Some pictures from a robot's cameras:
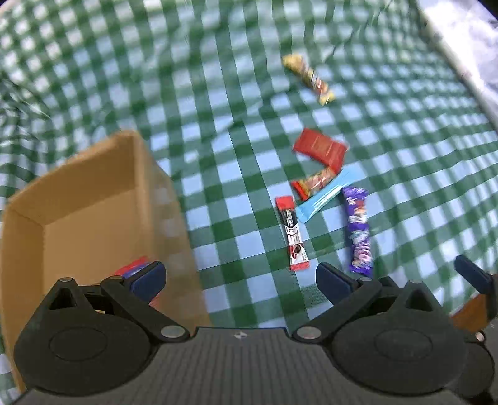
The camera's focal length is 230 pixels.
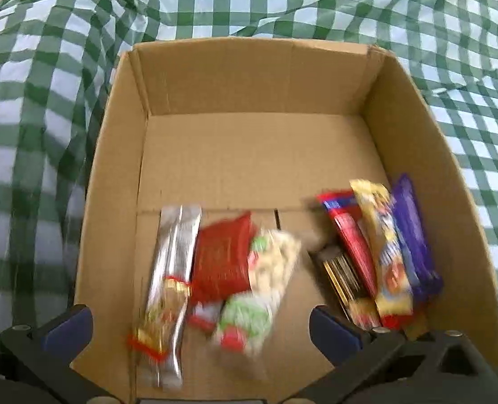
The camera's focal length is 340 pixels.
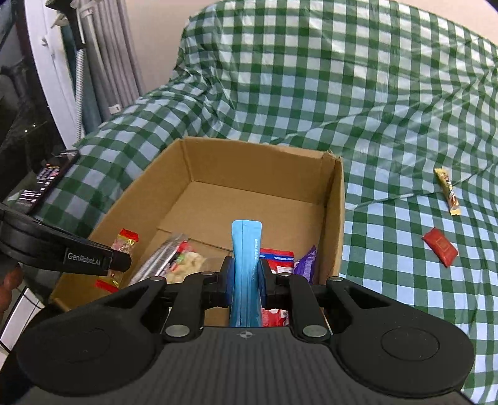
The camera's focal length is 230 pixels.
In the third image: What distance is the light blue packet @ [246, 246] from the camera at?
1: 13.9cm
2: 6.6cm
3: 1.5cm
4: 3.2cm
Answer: 1
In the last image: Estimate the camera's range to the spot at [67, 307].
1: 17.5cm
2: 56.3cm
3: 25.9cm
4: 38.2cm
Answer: 1
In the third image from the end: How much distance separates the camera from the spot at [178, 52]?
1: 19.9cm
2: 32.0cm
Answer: 2
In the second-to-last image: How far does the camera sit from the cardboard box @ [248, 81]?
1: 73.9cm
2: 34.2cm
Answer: 2
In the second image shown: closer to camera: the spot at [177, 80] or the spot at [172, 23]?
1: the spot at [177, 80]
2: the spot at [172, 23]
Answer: 1
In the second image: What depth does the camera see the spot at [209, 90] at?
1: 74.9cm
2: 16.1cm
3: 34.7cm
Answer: 3
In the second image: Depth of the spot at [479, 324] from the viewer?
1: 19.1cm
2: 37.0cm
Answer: 1
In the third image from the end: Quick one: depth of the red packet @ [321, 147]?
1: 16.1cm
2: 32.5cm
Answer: 2
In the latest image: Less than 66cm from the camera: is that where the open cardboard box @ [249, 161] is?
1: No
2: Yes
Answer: 2
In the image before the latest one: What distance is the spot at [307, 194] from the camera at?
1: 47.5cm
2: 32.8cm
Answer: 2
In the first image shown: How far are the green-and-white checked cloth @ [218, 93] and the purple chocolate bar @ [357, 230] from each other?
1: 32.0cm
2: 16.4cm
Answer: 1
